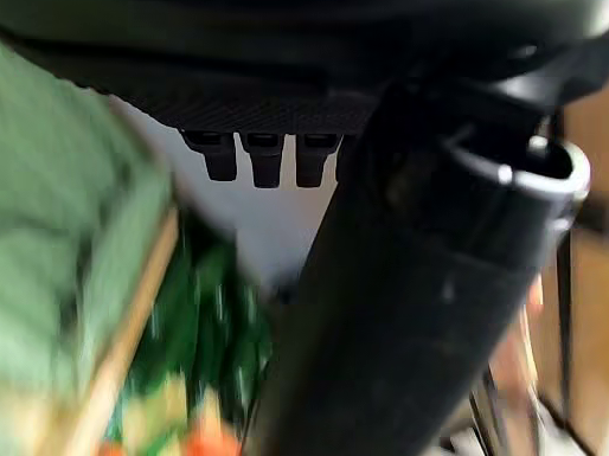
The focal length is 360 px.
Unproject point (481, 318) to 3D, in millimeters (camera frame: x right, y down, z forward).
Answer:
(28, 14, 57)

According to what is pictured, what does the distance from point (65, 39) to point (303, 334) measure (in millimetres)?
63

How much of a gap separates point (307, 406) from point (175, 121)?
0.07 m

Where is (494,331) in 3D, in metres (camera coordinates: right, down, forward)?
(0.031, 0.017, 0.059)

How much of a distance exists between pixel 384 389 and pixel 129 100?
7.2 cm

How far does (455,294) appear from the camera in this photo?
5.5 cm

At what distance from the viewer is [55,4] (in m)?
0.05

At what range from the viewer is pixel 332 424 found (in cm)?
7.3

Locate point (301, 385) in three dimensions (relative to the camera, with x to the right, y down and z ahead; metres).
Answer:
(0.000, 0.032, 0.073)

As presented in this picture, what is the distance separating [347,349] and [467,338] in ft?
0.06

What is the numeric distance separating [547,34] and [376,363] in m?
0.06

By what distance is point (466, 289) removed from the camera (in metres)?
0.06

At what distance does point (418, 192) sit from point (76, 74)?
5.8 cm

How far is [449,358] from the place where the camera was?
6.1 centimetres

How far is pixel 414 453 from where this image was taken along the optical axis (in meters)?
0.07

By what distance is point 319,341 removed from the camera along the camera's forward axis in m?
0.07

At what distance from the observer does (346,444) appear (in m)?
0.07

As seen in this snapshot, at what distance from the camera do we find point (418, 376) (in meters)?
0.06
